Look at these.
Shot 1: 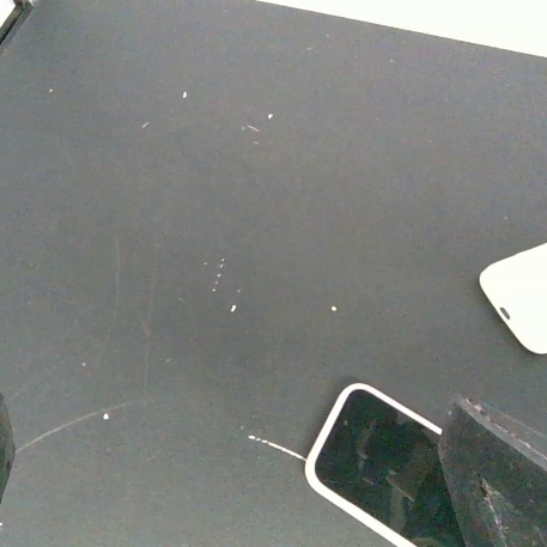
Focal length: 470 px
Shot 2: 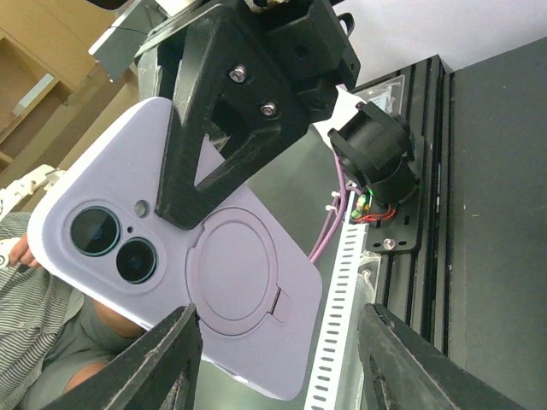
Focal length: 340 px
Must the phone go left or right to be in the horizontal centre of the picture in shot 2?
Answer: right
